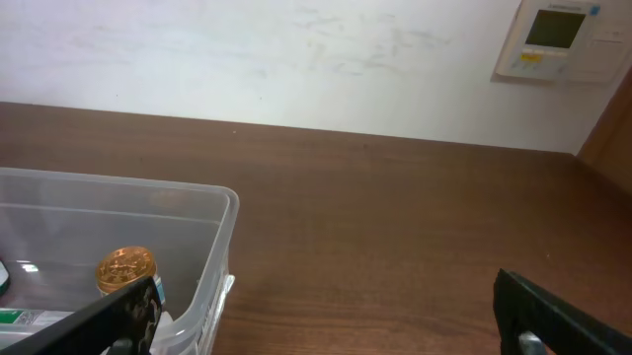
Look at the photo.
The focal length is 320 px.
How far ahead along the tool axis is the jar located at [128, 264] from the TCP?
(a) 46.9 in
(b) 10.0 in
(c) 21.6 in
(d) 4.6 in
(d)
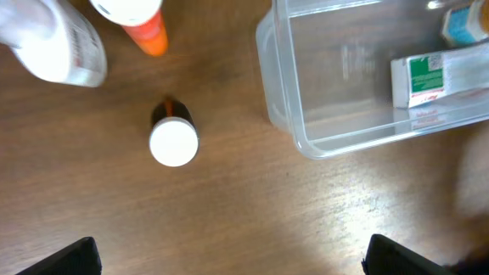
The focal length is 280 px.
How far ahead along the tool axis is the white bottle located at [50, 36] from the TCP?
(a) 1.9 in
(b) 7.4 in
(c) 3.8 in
(c)
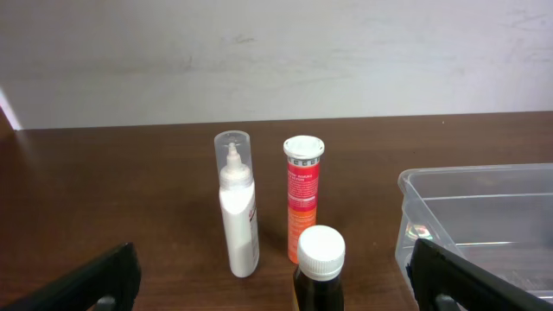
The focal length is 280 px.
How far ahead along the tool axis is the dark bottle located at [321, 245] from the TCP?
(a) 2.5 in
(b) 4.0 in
(a)
